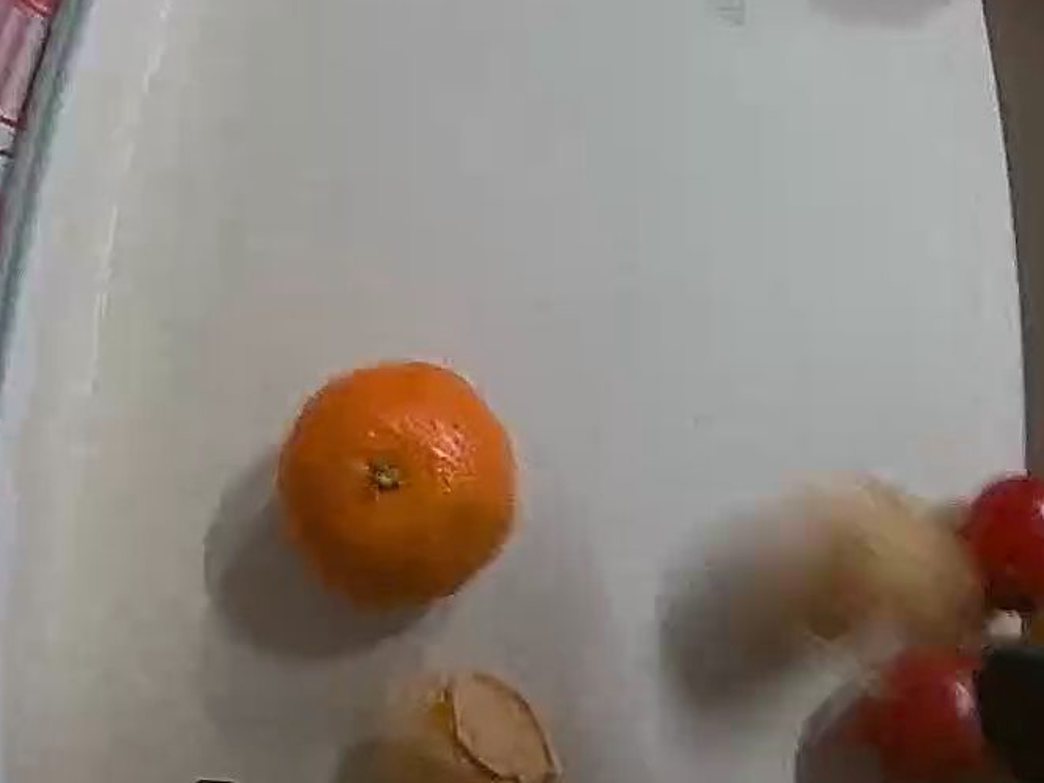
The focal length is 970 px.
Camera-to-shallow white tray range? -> 175 mm
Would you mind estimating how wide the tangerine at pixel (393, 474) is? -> 35 mm
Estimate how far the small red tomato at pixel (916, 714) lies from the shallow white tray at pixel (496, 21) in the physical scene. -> 154 mm
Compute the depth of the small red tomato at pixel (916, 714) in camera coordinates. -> 153 mm
